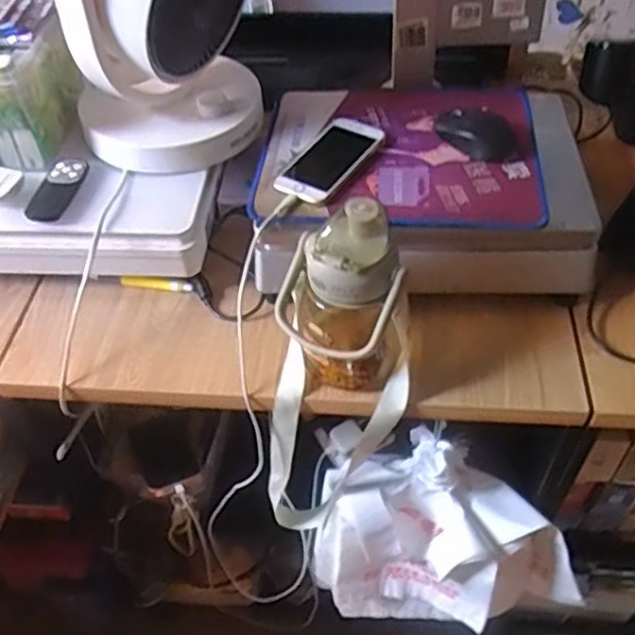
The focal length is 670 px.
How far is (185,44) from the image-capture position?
70.0cm

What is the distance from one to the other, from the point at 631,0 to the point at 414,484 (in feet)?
6.47

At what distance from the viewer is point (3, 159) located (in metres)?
0.77

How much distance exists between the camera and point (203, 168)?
75.9cm

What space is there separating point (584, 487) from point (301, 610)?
568 millimetres

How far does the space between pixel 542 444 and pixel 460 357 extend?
0.16 metres

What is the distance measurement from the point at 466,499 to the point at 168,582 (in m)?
0.60

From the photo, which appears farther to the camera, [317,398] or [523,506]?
[523,506]

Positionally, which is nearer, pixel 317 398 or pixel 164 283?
pixel 317 398

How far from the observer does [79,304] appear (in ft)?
2.45

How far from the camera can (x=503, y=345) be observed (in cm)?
69.7

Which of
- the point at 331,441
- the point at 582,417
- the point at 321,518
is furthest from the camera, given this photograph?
the point at 331,441

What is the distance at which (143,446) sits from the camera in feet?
3.15

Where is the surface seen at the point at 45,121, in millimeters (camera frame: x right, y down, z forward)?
(-305, -220, 752)

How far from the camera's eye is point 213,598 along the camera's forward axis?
1.17m

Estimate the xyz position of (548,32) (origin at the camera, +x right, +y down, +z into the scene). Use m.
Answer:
(0.751, -0.926, 2.177)

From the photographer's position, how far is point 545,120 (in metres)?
0.79

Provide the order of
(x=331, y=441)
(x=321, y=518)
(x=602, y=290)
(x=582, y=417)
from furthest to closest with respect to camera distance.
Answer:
(x=331, y=441), (x=321, y=518), (x=602, y=290), (x=582, y=417)

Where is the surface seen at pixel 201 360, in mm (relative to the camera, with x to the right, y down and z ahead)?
(-121, 45, 701)

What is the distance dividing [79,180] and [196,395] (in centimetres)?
27.6

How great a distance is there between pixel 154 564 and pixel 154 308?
1.847 ft

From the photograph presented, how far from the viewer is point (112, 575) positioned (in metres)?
1.10

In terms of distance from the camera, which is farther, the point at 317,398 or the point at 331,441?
the point at 331,441
